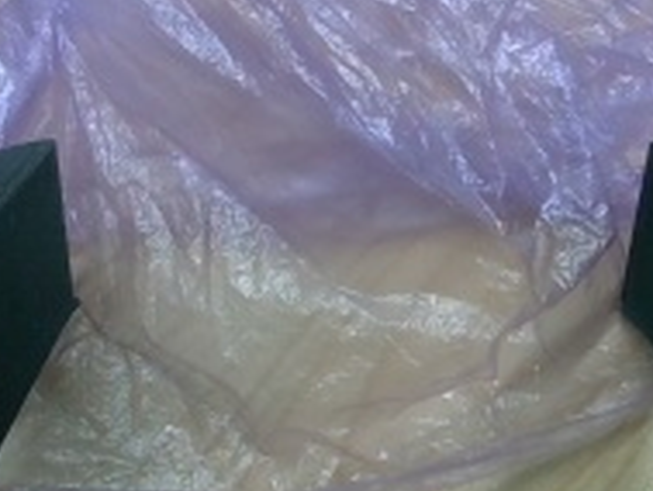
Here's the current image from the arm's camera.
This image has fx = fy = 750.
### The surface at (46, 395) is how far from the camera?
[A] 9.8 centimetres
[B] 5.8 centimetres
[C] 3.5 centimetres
A

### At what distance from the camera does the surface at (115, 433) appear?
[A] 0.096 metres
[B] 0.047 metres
A

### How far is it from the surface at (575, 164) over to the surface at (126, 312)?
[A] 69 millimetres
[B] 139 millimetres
A

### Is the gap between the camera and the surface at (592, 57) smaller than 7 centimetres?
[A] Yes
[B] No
B

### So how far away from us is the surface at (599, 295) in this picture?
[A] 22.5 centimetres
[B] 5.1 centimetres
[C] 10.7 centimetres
C

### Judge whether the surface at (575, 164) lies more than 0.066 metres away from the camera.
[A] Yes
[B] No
A

